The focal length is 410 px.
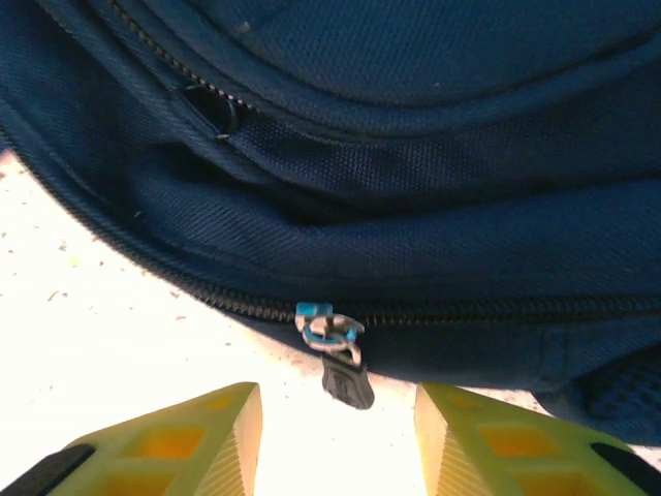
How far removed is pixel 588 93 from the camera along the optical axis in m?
0.067

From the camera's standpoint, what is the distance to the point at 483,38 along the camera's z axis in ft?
0.196

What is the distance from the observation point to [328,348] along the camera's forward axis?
0.081 meters

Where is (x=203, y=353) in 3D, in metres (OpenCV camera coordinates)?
(-0.042, 0.033, 0.132)

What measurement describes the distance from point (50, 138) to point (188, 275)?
0.044 m

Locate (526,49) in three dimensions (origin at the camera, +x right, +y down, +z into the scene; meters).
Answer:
(0.029, -0.031, 0.060)

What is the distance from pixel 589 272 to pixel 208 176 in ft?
0.253

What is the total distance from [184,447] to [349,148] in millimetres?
62

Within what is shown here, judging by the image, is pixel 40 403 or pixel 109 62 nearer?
pixel 109 62

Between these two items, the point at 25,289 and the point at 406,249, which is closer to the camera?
the point at 406,249

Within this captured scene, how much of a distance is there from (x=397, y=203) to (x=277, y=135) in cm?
2.7

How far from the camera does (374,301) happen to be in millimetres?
79

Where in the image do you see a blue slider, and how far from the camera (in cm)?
(315, 310), 7.7 cm

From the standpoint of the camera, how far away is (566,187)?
7.6 cm

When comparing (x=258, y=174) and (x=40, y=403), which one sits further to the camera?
(x=40, y=403)

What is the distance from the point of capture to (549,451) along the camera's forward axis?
0.063 metres

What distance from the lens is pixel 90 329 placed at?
132 mm

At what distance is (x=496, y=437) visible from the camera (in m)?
0.070
